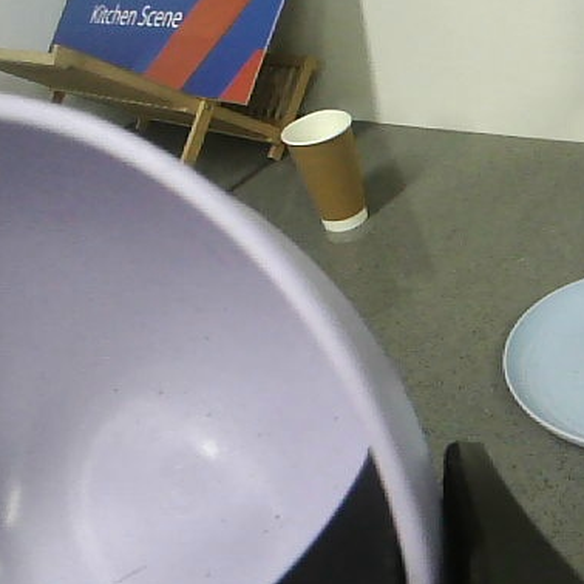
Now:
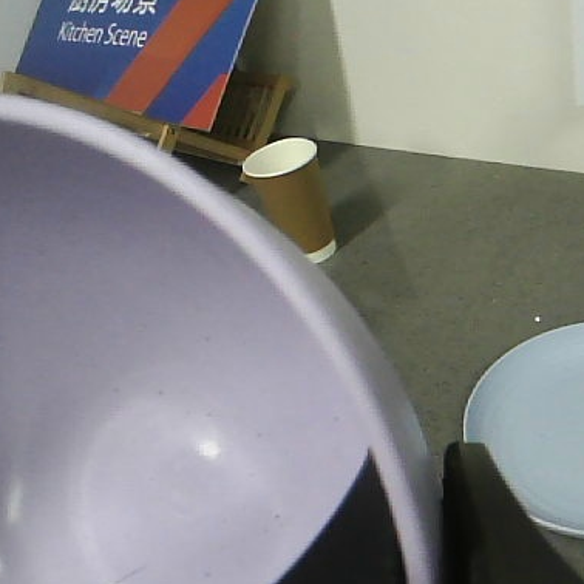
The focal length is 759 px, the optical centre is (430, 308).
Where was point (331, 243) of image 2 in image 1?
[362, 210]
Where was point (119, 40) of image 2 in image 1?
[154, 22]
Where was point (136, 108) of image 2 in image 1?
[174, 84]
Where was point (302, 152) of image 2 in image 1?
[338, 121]
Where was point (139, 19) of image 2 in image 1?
[174, 0]
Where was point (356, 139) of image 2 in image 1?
[379, 118]
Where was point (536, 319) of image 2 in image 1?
[564, 273]
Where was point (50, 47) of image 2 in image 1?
[85, 28]
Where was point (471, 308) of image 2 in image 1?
[502, 265]
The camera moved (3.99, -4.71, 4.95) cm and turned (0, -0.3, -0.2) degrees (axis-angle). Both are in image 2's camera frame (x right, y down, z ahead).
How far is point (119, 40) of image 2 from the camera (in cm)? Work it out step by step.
Same point in image 1: (154, 22)
Lens distortion: small
Corrected for the turn = (154, 22) rotated by (0, 0.3, 0.2) degrees = (159, 22)
Disparity in x = 159 − 119 = 40 px
Pixels from centre = 159 − 430 = -271 px
Depth = (focal length × move right − pixels from centre × move ahead) / disparity = (759 × 3.99 − (-271) × 4.95) / 40 = (3028.41 − (-1341.45)) / 40 = 4369.86 / 40 = 109.2 cm
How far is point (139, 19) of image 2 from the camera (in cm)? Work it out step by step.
Same point in image 1: (174, 0)
Lens distortion: small
Corrected for the turn = (174, 0) rotated by (0, 0.3, 0.2) degrees = (179, 0)
Disparity in x = 179 − 139 = 40 px
Pixels from centre = 179 − 430 = -251 px
Depth = (focal length × move right − pixels from centre × move ahead) / disparity = (759 × 3.99 − (-251) × 4.95) / 40 = (3028.41 − (-1242.45)) / 40 = 4270.86 / 40 = 106.8 cm
